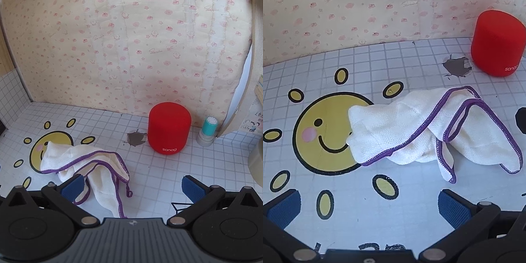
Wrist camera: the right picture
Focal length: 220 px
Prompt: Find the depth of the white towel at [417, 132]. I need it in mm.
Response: 210 millimeters

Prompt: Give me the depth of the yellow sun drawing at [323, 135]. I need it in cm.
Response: 26.6 centimeters

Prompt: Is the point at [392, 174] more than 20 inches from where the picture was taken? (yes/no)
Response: no

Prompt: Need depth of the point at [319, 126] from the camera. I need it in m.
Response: 0.272 meters

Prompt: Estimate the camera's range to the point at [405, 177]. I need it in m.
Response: 0.236 meters

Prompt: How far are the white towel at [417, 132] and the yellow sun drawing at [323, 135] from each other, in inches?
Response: 4.9 inches

